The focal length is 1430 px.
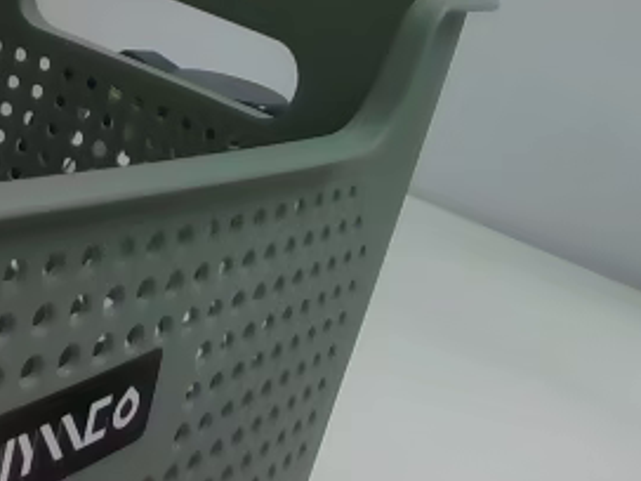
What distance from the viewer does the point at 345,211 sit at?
0.366m

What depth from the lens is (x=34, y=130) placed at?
0.503m

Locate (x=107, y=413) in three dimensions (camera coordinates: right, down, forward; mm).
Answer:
(-43, 35, 295)

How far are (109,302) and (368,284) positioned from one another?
133 millimetres

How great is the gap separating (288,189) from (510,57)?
24.13 inches

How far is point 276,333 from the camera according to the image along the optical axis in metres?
0.357

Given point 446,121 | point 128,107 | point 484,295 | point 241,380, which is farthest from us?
point 446,121

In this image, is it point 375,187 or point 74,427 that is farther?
point 375,187

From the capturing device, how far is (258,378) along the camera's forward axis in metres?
0.357

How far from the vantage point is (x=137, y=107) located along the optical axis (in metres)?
0.490

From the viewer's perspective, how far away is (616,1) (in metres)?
0.882

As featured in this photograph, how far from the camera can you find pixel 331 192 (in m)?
0.352

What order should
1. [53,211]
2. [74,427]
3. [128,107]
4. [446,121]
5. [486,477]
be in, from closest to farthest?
1. [53,211]
2. [74,427]
3. [128,107]
4. [486,477]
5. [446,121]

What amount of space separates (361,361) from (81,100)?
0.694 ft

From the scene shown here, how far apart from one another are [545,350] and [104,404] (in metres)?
0.470

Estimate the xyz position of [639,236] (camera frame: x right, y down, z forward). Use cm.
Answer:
(20.1, -0.2, 90.2)

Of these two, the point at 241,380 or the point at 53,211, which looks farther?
the point at 241,380

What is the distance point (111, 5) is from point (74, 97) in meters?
0.216

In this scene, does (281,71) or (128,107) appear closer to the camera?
(128,107)

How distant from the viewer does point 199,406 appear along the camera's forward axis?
0.332 m

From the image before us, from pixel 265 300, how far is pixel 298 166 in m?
0.046

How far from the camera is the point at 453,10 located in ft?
1.188

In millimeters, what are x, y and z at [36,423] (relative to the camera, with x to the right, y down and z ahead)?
(-53, 34, 275)
